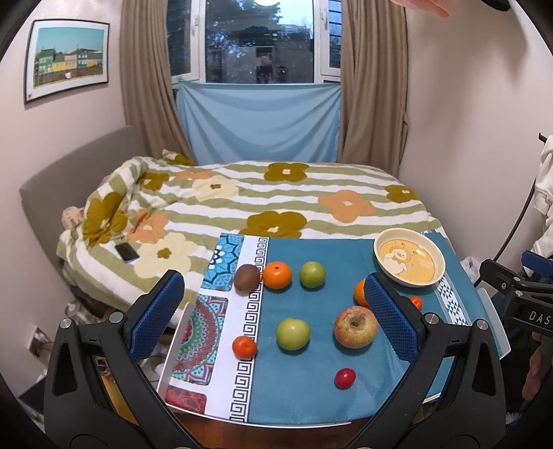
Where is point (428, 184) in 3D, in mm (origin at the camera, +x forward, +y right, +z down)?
(1130, 999, -174)

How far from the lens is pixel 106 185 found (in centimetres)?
77.8

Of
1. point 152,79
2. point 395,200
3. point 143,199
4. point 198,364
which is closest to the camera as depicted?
point 198,364

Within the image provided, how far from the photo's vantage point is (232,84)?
55.06 inches

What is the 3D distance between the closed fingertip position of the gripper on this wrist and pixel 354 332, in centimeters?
23.2

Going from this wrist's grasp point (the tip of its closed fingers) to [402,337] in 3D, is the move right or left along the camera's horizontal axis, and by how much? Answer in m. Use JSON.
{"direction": "right", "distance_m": 0.053}

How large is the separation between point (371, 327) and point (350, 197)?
874mm

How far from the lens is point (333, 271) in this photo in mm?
442

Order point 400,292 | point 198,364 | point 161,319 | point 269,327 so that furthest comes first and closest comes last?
point 400,292
point 269,327
point 198,364
point 161,319

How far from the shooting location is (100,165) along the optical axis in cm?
99.5

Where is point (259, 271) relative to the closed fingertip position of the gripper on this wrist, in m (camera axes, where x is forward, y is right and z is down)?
(0.282, -0.032, 0.086)

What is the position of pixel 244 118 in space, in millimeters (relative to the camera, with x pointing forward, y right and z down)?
(1549, -243, -722)

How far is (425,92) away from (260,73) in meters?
1.211

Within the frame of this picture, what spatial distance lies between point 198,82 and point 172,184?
888 millimetres

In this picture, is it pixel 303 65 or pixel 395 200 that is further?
pixel 303 65

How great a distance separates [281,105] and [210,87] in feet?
1.897

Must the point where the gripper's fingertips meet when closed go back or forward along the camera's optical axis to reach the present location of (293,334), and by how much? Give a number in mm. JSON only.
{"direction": "forward", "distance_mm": 148}

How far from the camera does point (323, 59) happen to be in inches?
50.94

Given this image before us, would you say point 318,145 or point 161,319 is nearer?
point 161,319

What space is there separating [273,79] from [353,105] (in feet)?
2.064

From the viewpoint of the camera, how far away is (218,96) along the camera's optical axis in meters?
1.445

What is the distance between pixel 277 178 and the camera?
1.261 metres

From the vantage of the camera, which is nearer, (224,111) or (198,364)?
(198,364)

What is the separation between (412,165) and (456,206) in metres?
0.532

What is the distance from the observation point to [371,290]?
104 millimetres

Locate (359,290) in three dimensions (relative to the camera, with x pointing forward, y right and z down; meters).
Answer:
(0.351, 0.155, 0.145)

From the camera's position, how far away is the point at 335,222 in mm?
905
